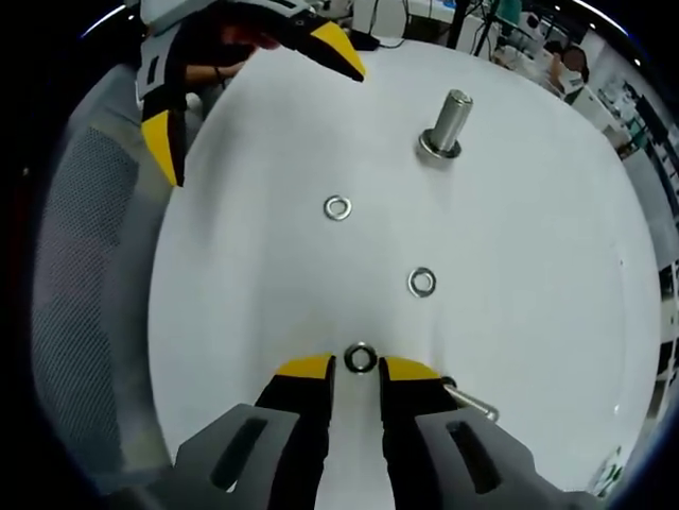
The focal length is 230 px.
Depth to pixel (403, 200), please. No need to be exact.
Somewhere near 0.15 metres.
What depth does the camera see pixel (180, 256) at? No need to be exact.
I'd estimate 0.14 metres.
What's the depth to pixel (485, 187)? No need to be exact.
About 0.16 metres from the camera.
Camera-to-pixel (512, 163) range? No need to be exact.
The camera is 0.17 metres from pixel (512, 163).
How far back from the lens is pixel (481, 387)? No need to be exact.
Its depth is about 0.11 metres.
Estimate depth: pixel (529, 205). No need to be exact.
Depth: 0.16 metres.
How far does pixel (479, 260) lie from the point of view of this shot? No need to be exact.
Pixel (479, 260) sits about 0.14 metres away.
